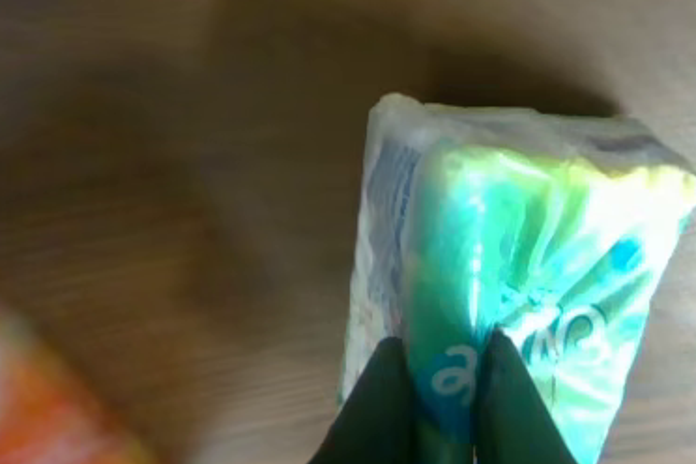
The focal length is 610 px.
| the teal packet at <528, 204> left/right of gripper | Right. |
